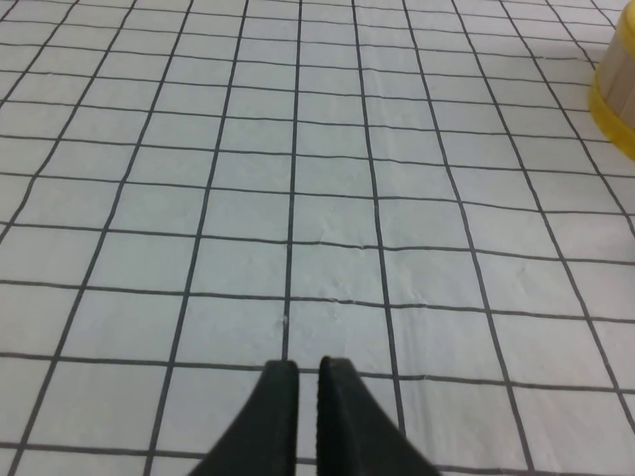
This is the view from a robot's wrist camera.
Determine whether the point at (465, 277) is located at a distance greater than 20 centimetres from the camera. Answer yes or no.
Yes
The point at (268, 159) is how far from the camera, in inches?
14
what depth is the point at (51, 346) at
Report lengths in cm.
25
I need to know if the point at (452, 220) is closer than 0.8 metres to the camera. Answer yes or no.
Yes
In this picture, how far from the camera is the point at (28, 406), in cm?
23
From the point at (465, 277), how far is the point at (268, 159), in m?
0.14
